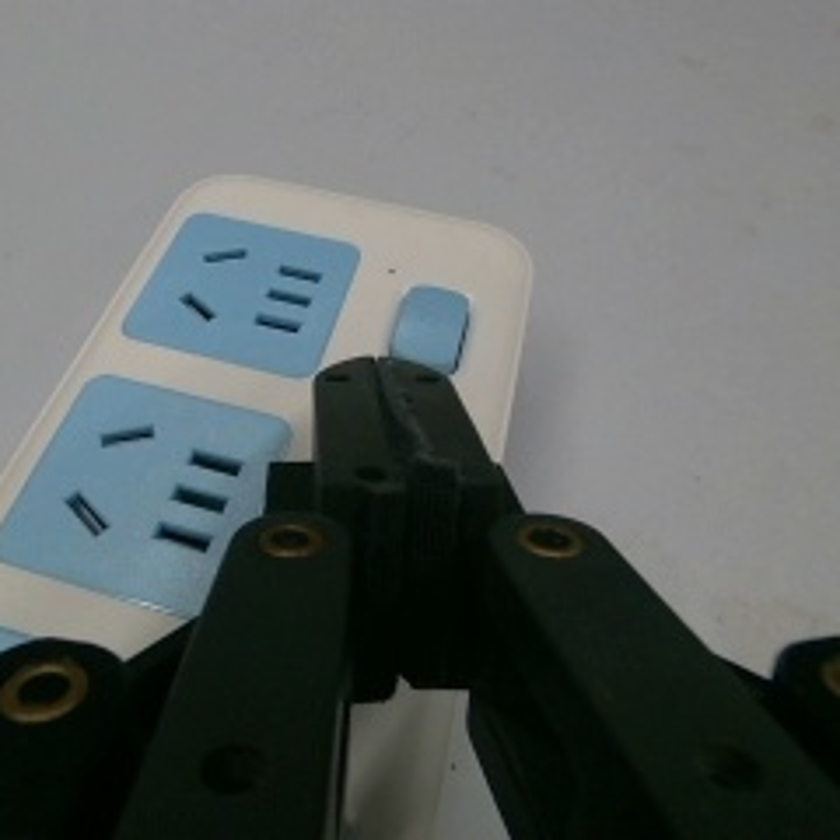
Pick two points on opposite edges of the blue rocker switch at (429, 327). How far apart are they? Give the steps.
Actual size ≈ 1.2 cm
Endpoints: (396, 319), (464, 336)
Size in pixels = sqrt((464 - 396)^2 + (336 - 319)^2) = 70 px
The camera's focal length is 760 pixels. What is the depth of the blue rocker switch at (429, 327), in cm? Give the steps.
Distance = focal length * actual size / size in pixels = 760 * 1.2 / 70 = 13.0 cm
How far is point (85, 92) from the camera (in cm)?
21.9
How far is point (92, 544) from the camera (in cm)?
10.4
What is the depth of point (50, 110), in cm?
21.4
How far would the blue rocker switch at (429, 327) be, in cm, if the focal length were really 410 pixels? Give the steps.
Distance = focal length * actual size / size in pixels = 410 * 1.2 / 70 = 7.0 cm
